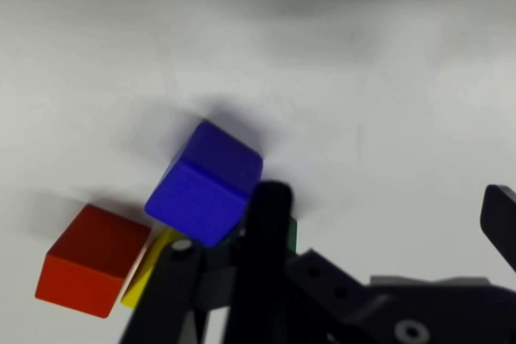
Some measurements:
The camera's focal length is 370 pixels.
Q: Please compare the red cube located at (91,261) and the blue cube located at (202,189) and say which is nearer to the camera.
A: the blue cube
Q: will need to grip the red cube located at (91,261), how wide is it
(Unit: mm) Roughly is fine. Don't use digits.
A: fifty-one millimetres
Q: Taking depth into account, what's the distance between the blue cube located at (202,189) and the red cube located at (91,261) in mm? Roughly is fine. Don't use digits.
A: one hundred seven millimetres
